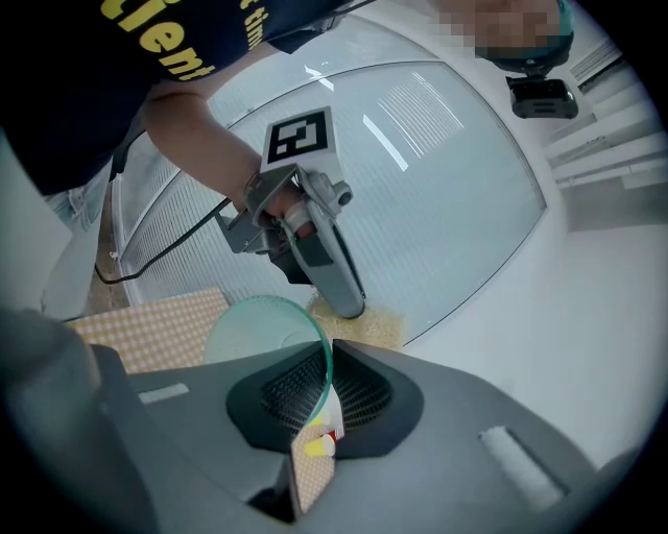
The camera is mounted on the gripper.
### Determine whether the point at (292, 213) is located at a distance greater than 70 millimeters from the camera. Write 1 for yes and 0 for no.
1

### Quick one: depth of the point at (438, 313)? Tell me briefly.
Around 484 millimeters.

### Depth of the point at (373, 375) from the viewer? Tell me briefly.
It's about 68 millimeters away.

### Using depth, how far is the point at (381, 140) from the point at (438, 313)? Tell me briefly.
About 656 millimeters, straight-line.

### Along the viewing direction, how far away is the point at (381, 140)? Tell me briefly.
Around 473 millimeters.

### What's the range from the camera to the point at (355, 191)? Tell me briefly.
About 486 millimeters from the camera.

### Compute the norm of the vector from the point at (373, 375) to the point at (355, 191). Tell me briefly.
Looks like 514 millimeters.

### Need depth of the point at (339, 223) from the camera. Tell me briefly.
I'd estimate 492 millimeters.

